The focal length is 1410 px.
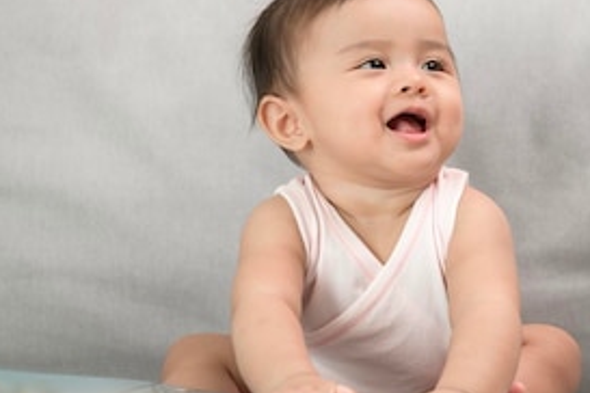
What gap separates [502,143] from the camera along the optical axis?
148 cm

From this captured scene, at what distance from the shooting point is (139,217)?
1.48 metres

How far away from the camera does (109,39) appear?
1.54m

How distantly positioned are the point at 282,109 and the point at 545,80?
0.31m

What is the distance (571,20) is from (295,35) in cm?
34

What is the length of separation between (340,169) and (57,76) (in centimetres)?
37

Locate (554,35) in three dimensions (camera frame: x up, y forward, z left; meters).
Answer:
(0.17, 1.51, -0.28)

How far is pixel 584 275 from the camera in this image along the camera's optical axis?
57.3 inches

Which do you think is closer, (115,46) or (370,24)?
(370,24)

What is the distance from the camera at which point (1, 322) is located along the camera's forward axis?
4.84 feet

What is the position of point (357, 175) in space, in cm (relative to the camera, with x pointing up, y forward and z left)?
(2, 134, -6)

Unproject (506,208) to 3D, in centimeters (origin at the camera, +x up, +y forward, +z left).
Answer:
(-1, 147, -22)

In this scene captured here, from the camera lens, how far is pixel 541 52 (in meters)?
1.50

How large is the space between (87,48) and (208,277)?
292 mm

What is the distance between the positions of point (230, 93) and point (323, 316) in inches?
11.4

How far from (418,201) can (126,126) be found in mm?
351

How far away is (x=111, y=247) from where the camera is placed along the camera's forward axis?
58.2 inches

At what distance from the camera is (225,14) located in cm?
154

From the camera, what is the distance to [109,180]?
1494mm
